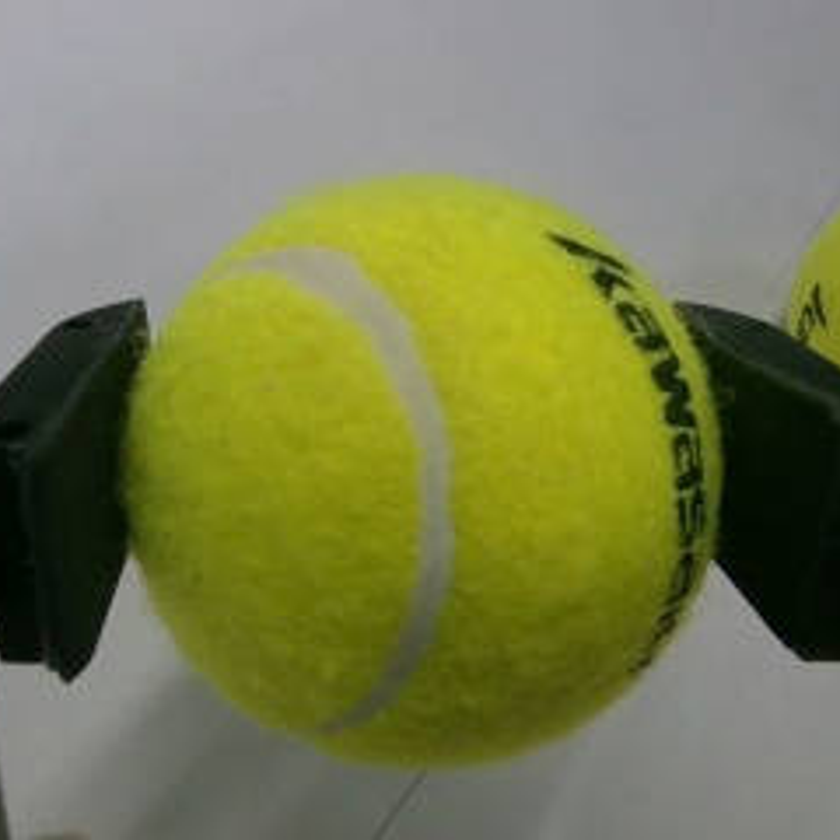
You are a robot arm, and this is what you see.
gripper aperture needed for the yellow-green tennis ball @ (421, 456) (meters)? About 0.064 meters.
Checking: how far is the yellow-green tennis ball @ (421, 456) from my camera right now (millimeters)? About 72 millimeters.
